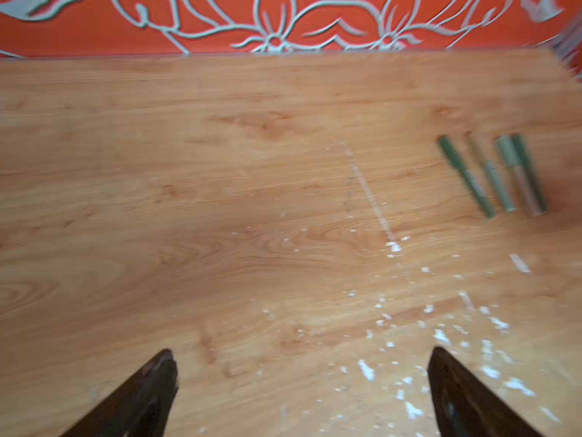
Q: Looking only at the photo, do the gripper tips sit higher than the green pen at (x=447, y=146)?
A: no
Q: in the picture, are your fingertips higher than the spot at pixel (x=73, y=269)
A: no
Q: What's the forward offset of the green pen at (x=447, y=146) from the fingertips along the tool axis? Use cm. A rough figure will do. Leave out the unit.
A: 36
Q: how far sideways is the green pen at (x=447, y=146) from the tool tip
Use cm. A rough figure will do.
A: right by 24
